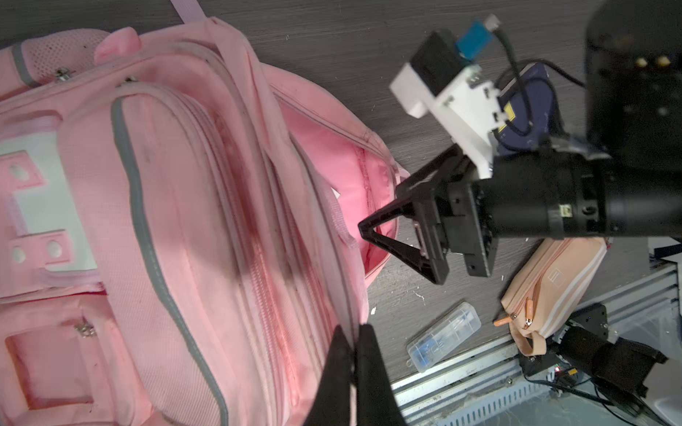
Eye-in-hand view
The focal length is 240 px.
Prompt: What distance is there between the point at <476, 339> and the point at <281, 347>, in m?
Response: Roughly 0.400 m

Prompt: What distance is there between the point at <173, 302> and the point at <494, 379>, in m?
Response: Roughly 0.508 m

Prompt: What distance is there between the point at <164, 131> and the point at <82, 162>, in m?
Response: Roughly 0.056 m

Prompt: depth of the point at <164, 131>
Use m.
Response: Roughly 0.125 m

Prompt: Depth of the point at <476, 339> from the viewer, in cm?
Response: Roughly 41.2 cm

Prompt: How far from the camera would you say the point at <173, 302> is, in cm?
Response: Roughly 13.3 cm

